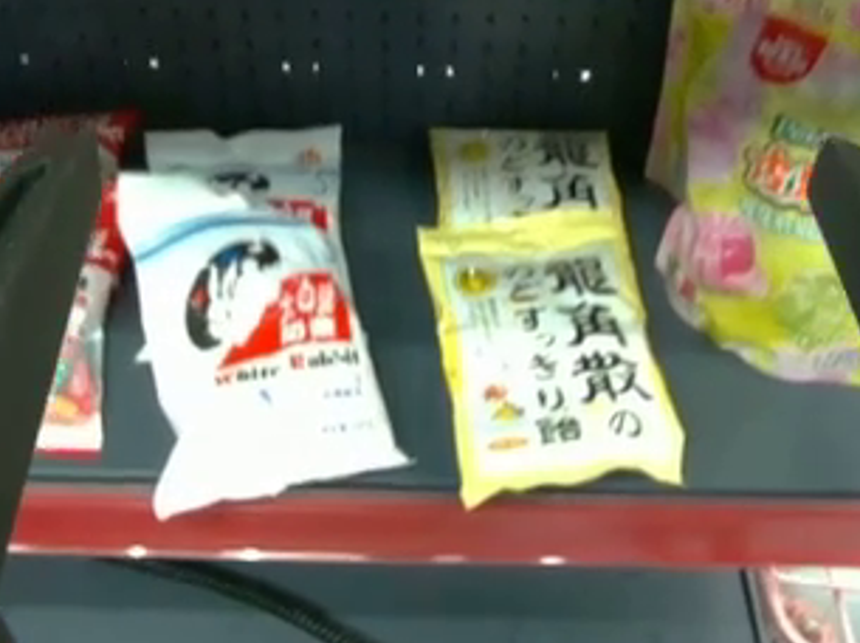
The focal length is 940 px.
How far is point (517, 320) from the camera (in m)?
0.527
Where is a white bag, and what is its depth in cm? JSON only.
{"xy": [241, 331], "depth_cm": 50.0}
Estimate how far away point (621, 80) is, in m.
0.616
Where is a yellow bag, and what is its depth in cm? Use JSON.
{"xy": [537, 345], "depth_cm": 51.8}
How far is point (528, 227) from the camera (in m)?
0.579
